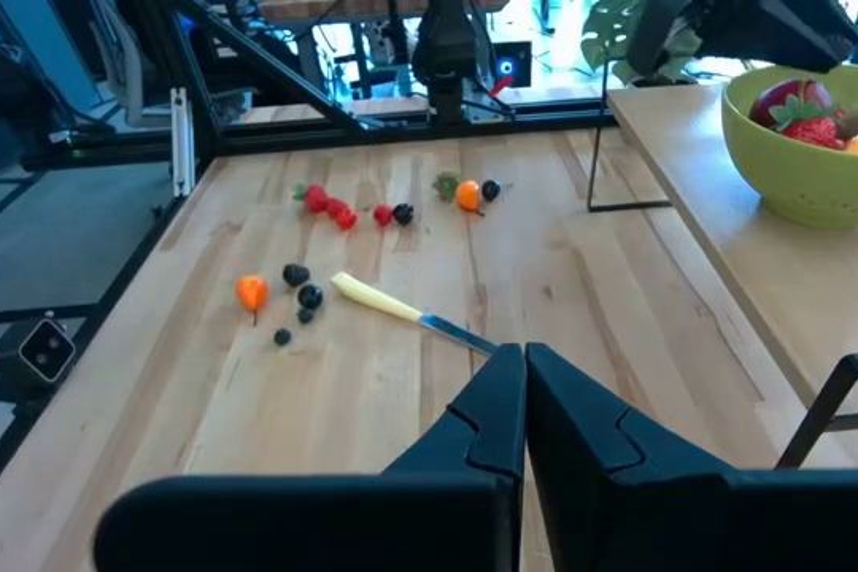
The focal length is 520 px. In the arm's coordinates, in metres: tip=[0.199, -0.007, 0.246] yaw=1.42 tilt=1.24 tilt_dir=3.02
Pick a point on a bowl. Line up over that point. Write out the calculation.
Bowl: at (830, 189)
Where the gripper would land: below the picture
Error right in the picture ≈ 0.177 m
Error up in the picture ≈ 0.183 m
Picture right, in the arm's axes = (cos(yaw), sin(yaw)) = (cos(1.42), sin(1.42)) = (0.150, 0.989)
Picture up, in the arm's axes = (-sin(yaw), cos(yaw)) = (-0.989, 0.150)
Move = error right * picture right + error up * picture up = 0.177 * (0.150, 0.989) + 0.183 * (-0.989, 0.150) = (-0.154, 0.203) m
Target = tip + move = (0.199, -0.007) + (-0.154, 0.203) = (0.045, 0.196) m
Length of the move = sqrt((-0.154)^2 + 0.203^2) = 0.255 m
Lined up already (within 0.02 m)? 0.255 >= 0.02, so no
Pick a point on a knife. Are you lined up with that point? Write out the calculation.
Knife: at (350, 286)
Where the gripper would land: below the picture
Error right in the picture ≈ -0.165 m
Error up in the picture ≈ 0.323 m
Picture right, in the arm's axes = (cos(yaw), sin(yaw)) = (cos(1.42), sin(1.42)) = (0.150, 0.989)
Picture up, in the arm's axes = (-sin(yaw), cos(yaw)) = (-0.989, 0.150)
Move = error right * picture right + error up * picture up = -0.165 * (0.150, 0.989) + 0.323 * (-0.989, 0.150) = (-0.344, -0.115) m
Target = tip + move = (0.199, -0.007) + (-0.344, -0.115) = (-0.145, -0.122) m
Length of the move = sqrt((-0.344)^2 + (-0.115)^2) = 0.363 m
Lined up (within 0.02 m)? 0.363 >= 0.02, so no
